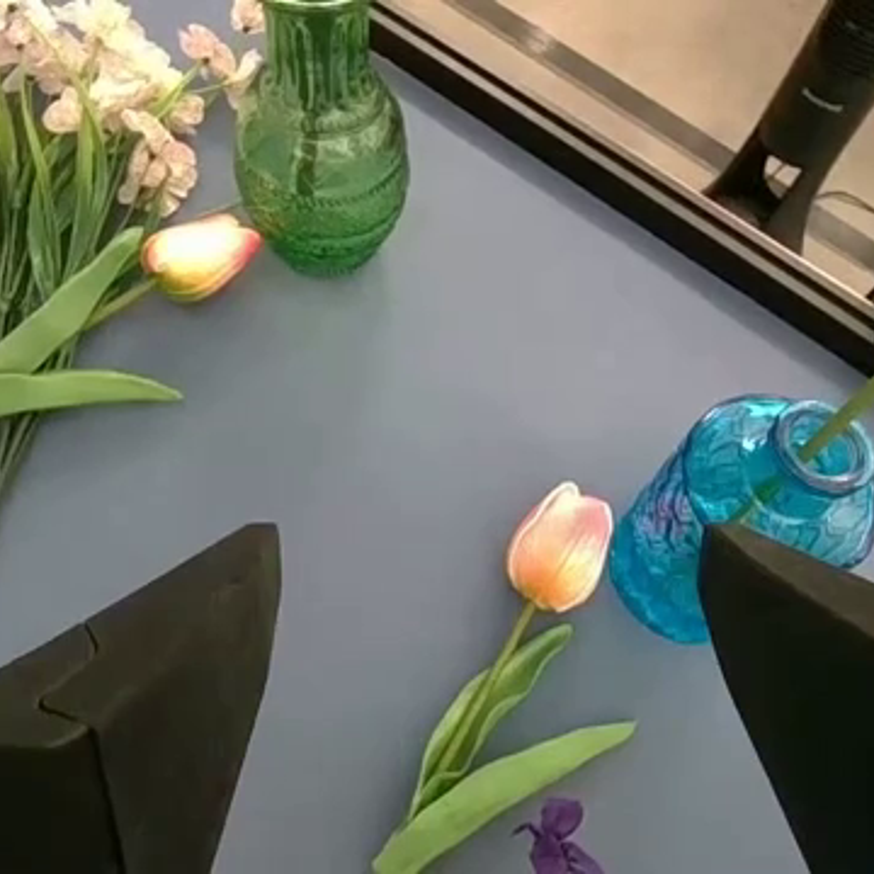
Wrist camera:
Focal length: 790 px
Q1. How wide is the pink tulip from the gripper's point of view (centimetres)? A rough figure will do.
A1. 3 cm

Q2. Guess how far the pink tulip is from the lens. (Unit: centimetres) A rough figure will do.
A2. 28 cm

Q3. What is the true 3D distance from the blue vase near (724, 469) to the pink tulip near (557, 547) (centimetres)? A rough figure will do.
A3. 7 cm

